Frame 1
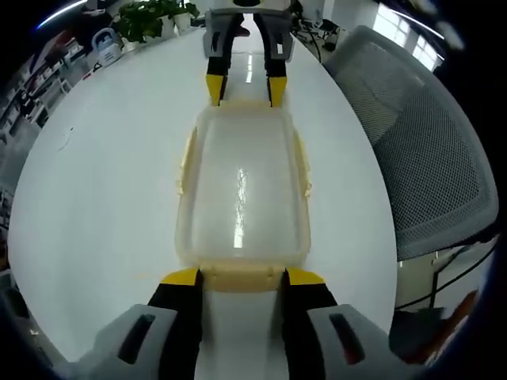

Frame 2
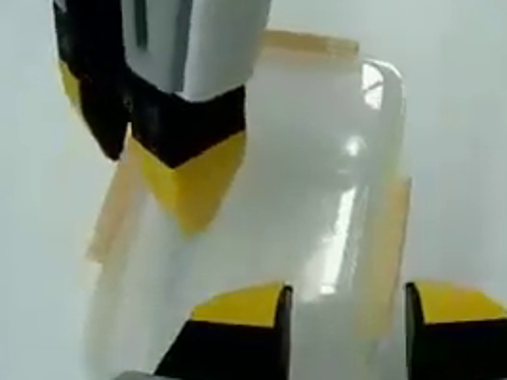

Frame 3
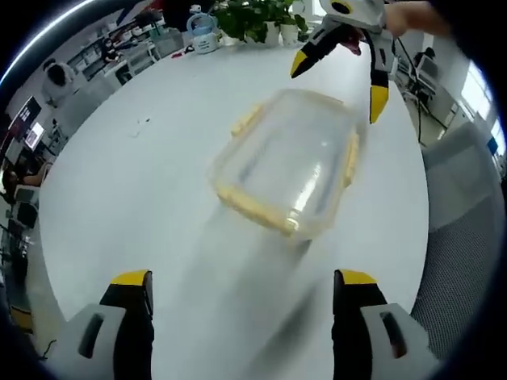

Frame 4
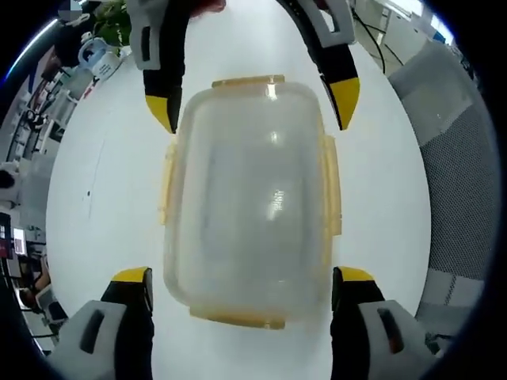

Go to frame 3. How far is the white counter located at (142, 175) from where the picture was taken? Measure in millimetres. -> 239 millimetres
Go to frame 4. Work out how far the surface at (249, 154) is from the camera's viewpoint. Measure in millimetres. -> 181 millimetres
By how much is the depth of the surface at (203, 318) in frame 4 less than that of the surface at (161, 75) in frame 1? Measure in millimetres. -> 108 millimetres
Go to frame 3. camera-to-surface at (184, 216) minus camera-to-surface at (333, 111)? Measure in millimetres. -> -79 millimetres
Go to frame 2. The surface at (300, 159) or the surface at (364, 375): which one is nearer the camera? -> the surface at (364, 375)
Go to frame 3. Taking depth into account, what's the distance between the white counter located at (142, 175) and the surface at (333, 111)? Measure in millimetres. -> 363 millimetres
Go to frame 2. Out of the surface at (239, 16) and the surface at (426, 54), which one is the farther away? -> the surface at (426, 54)
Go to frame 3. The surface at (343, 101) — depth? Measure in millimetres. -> 294 millimetres
